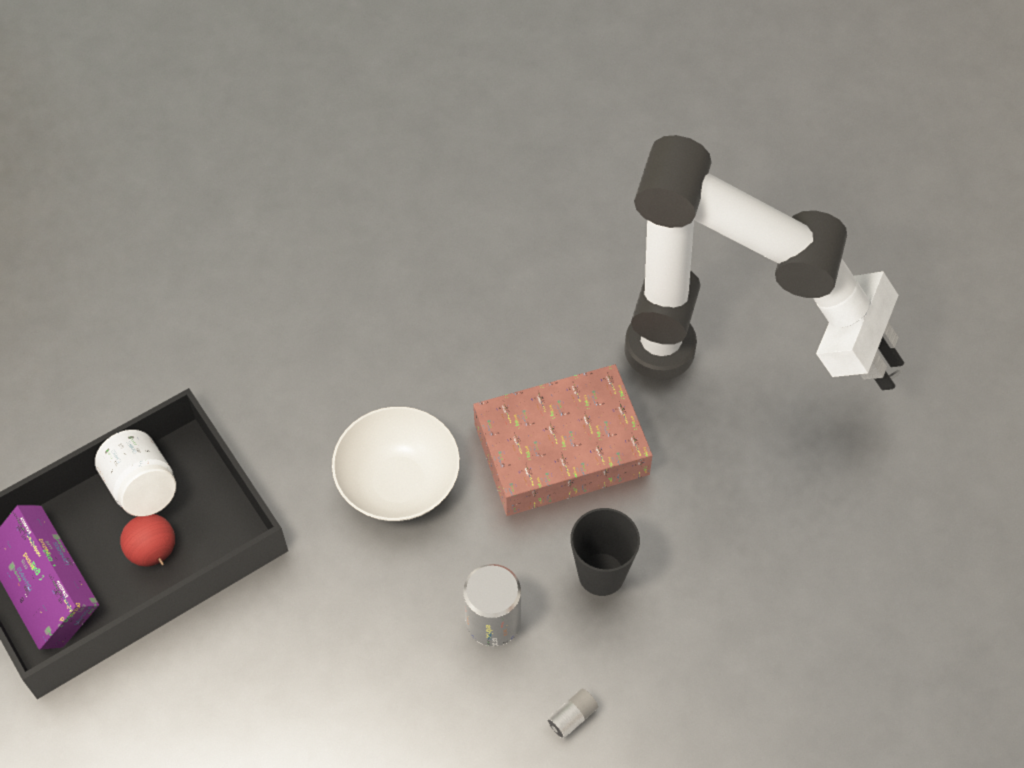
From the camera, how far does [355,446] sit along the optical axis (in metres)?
2.34

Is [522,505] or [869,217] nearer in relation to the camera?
[522,505]

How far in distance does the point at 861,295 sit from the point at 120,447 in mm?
1011

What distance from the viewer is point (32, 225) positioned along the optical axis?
256.6 cm

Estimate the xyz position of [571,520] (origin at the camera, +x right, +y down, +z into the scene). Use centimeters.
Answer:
(8.2, 18.9, 231.2)

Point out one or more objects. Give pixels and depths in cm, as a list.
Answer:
- box [42, 578]: 219.3 cm
- can [492, 604]: 213.3 cm

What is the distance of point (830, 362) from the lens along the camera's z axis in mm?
2239

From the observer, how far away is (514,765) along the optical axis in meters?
2.14

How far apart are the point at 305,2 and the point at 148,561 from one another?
1044mm

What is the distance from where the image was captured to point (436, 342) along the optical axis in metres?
2.46

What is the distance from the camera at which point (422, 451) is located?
7.729 ft

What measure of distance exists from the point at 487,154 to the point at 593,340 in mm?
378

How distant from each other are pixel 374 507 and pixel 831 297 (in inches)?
26.91

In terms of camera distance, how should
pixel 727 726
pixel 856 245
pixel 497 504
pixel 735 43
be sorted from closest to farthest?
pixel 727 726 < pixel 497 504 < pixel 856 245 < pixel 735 43

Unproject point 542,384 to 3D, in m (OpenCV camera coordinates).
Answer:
(0.043, 0.001, 2.351)

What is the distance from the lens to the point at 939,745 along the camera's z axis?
2.15 m

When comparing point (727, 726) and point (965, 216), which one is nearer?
point (727, 726)

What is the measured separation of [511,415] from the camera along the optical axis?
7.631 feet
